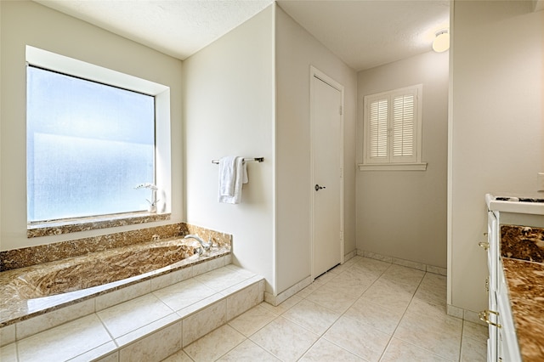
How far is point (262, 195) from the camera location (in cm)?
211

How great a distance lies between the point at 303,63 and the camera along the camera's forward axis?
226 cm

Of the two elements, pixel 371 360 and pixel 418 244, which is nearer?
pixel 371 360

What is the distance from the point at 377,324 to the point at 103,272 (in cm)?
237

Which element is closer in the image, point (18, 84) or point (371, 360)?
point (371, 360)

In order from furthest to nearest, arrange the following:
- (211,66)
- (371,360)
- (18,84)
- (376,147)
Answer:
(376,147) → (211,66) → (18,84) → (371,360)

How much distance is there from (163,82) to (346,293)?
301cm

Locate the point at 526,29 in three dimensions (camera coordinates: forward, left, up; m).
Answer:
(1.56, -1.67, 1.00)

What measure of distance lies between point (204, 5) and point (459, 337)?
312 cm

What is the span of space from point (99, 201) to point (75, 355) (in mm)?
1762

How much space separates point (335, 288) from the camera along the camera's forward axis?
7.58 ft

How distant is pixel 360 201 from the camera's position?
3213mm

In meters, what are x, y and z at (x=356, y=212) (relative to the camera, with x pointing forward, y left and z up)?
(3.25, -1.16, -0.43)

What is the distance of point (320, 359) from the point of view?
143 centimetres

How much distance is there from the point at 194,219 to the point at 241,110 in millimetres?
1448

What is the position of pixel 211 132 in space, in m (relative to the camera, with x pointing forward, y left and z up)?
(2.57, 0.66, 0.53)

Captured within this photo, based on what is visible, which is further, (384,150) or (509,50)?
(384,150)

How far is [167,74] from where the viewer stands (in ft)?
9.19

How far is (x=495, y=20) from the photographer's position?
1636mm

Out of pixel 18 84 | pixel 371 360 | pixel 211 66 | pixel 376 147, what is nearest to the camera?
pixel 371 360

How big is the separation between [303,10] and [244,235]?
206 cm

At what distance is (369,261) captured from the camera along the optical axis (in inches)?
119

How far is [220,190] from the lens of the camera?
2.29 meters
